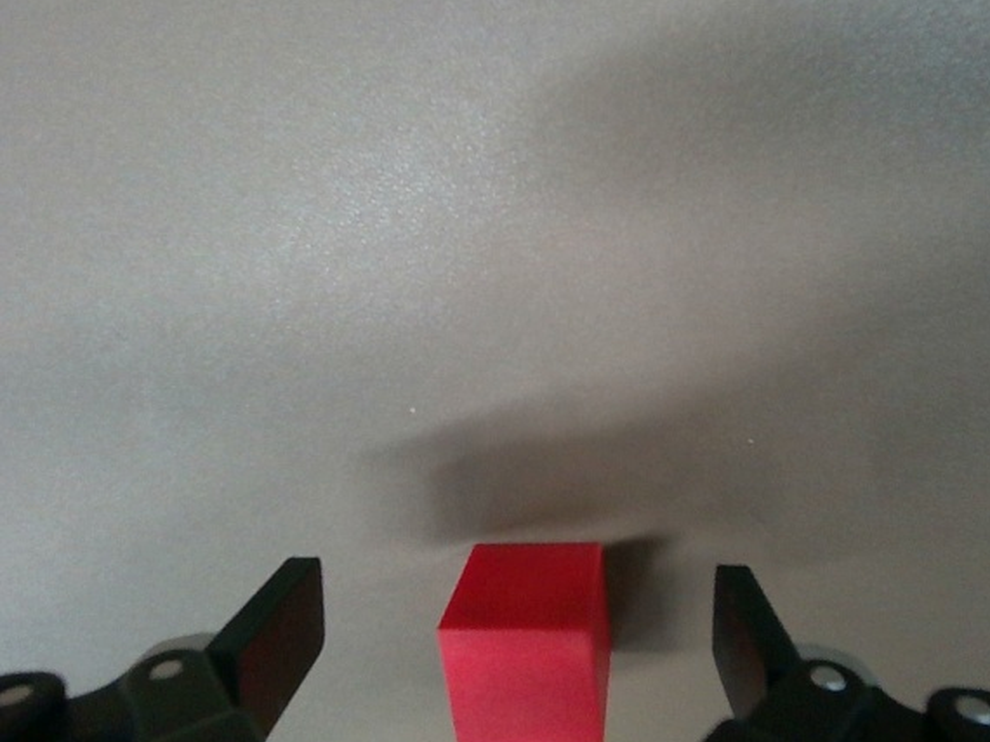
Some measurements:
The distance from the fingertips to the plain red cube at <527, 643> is 1.3 cm.
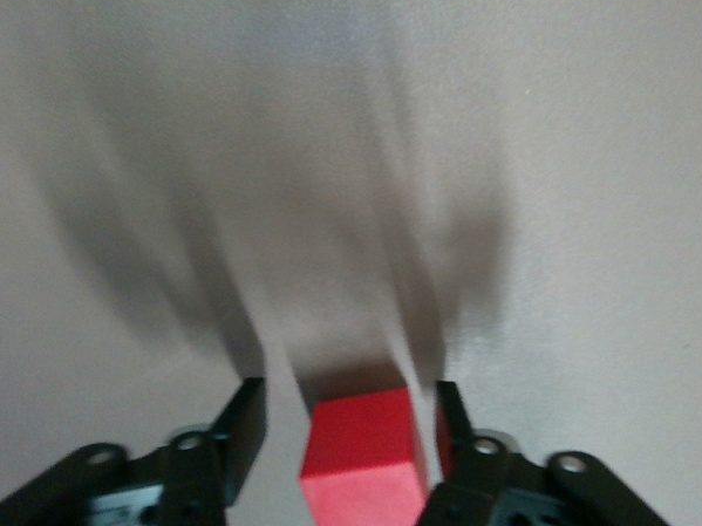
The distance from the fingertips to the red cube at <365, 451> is 3.6 cm.
